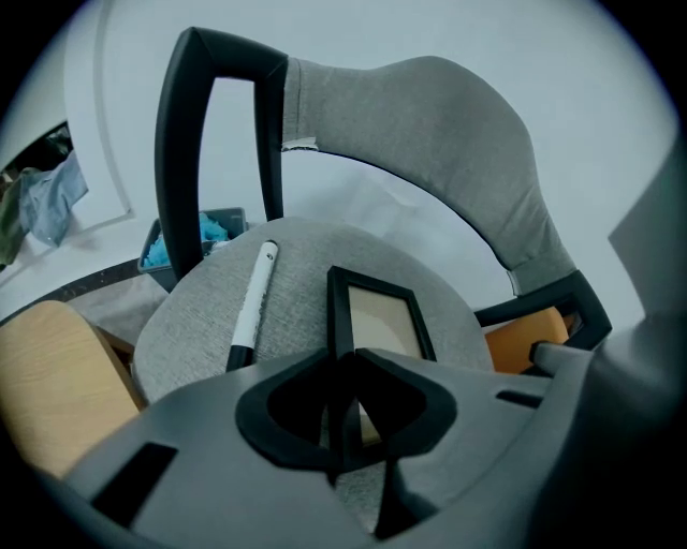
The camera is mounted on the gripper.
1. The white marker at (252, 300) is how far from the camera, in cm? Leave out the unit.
11.4
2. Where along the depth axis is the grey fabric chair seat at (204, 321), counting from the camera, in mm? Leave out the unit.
101
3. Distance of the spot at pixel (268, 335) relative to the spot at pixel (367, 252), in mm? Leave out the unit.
171
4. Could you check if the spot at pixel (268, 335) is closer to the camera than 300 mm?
yep
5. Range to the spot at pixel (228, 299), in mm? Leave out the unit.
119
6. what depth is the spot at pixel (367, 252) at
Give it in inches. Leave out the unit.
9.2
